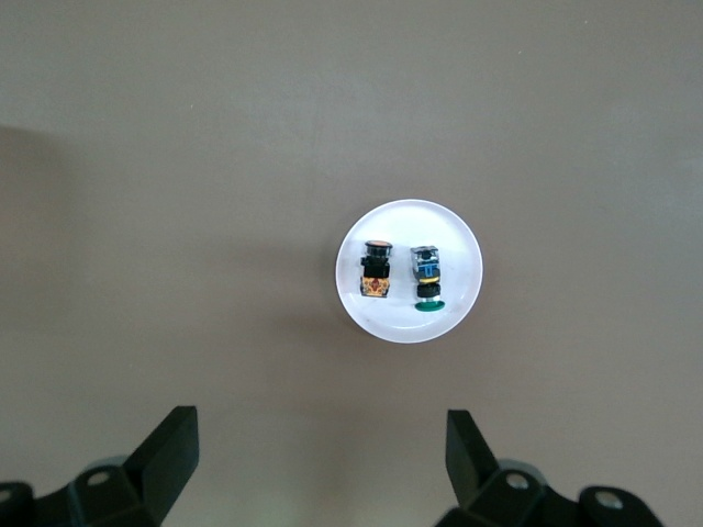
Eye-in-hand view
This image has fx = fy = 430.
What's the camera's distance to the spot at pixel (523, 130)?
The camera is separated from the spot at pixel (523, 130) by 0.523 m.

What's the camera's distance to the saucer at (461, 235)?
The camera is separated from the saucer at (461, 235) by 0.536 m.

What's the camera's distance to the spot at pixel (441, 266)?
The camera is separated from the spot at pixel (441, 266) by 0.552 m.

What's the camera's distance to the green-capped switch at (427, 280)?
The camera is separated from the green-capped switch at (427, 280) by 0.517 m.

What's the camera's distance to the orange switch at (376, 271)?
The camera is separated from the orange switch at (376, 271) by 0.519 m.

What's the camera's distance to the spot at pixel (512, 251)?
The camera is separated from the spot at pixel (512, 251) by 0.552 m.

